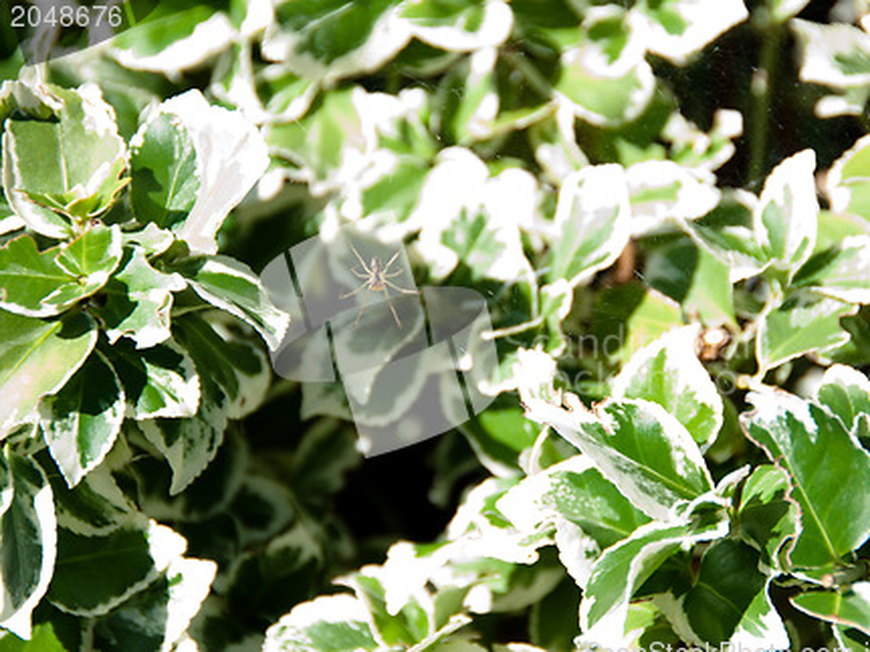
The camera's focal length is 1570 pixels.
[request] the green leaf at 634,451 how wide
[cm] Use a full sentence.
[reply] A gripper closing on the green leaf at 634,451 needs an opening of about 2.0 cm.
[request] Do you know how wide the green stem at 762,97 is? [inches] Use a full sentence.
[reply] Side to side, the width of the green stem at 762,97 is about 0.2 in.
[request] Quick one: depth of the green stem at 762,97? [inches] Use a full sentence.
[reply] The green stem at 762,97 appears at a camera distance of 16.3 in.
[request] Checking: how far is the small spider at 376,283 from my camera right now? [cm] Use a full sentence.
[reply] The small spider at 376,283 lies at roughly 40.8 cm from the camera.
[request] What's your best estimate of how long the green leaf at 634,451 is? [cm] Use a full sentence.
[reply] Measured end to end, the green leaf at 634,451 is approximately 4.5 cm.
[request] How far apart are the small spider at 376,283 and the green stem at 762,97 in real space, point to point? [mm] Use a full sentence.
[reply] The distance separating the small spider at 376,283 and the green stem at 762,97 is roughly 113 mm.
